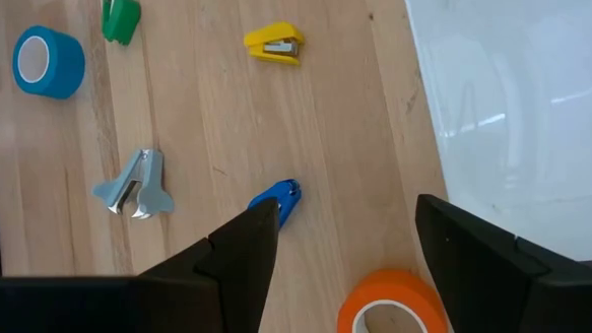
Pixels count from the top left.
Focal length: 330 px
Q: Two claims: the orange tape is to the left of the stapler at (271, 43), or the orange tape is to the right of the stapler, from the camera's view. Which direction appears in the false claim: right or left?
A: left
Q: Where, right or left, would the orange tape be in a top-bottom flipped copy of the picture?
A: right
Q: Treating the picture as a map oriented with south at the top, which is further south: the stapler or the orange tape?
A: the stapler
